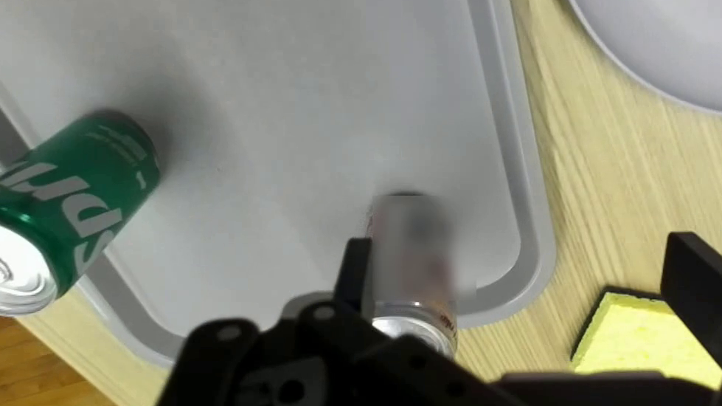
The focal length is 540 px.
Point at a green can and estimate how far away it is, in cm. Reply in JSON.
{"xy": [88, 164], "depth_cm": 26.1}
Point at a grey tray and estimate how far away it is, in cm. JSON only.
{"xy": [273, 83], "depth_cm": 29.3}
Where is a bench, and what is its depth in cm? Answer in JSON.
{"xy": [679, 180], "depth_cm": 32.2}
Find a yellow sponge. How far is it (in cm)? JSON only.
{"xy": [639, 341], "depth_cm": 36.4}
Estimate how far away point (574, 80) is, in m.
0.291
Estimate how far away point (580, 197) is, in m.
0.329
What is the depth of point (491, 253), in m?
0.349
